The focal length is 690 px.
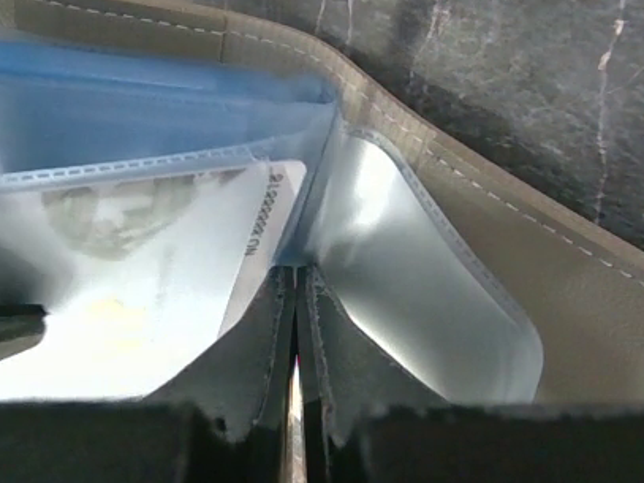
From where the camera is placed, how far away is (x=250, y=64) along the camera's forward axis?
0.118 metres

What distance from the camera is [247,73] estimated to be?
4.58 inches

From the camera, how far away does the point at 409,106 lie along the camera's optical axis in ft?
0.375

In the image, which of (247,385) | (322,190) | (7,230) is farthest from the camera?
(322,190)

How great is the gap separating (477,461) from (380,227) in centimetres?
9.1

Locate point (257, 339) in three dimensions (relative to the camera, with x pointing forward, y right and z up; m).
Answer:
(0.099, -0.009, -0.014)

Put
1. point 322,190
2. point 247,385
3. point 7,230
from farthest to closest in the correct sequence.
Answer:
1. point 322,190
2. point 7,230
3. point 247,385

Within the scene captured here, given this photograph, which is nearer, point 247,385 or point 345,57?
point 247,385

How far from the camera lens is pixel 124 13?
114mm

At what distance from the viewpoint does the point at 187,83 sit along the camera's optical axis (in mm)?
112

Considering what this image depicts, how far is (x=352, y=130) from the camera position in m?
0.118

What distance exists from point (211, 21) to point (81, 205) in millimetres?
38

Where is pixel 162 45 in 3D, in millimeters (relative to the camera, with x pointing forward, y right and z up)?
(117, -28, 34)

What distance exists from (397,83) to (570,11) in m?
0.031

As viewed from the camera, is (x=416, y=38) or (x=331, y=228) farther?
(x=331, y=228)

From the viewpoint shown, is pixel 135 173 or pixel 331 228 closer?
pixel 135 173

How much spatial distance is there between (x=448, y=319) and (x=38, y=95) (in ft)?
0.253

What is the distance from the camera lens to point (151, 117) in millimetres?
112

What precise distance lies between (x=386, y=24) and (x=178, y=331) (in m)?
0.080

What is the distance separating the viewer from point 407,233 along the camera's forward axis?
118mm

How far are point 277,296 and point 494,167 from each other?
0.043m

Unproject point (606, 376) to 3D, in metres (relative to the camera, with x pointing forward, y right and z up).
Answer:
(0.113, 0.046, -0.022)

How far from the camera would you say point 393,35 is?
10.9cm
